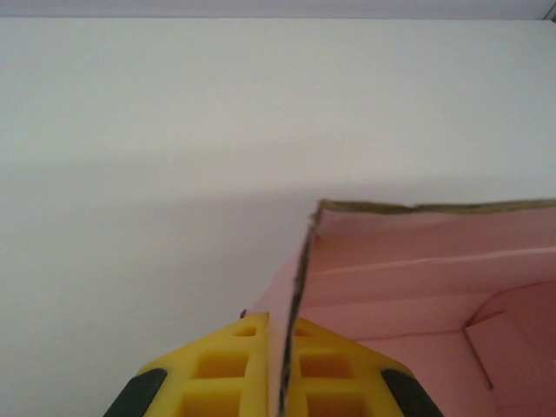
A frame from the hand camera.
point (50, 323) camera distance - 18.5 centimetres
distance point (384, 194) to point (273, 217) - 9.7 centimetres
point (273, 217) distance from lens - 24.8 centimetres
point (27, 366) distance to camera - 17.2 centimetres
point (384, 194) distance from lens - 27.8 centimetres
